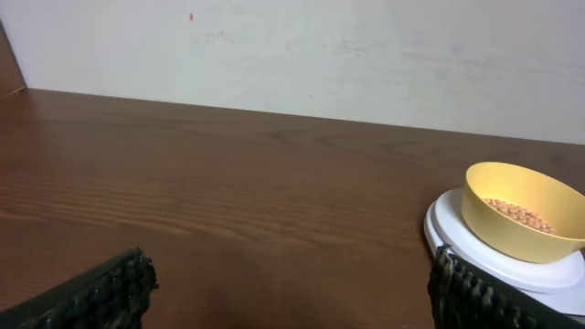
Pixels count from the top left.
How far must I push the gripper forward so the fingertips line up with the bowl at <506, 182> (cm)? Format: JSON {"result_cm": 22.6}
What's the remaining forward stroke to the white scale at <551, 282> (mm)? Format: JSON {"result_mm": 118}
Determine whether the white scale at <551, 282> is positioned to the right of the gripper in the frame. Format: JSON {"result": true}
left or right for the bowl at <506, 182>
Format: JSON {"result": "right"}
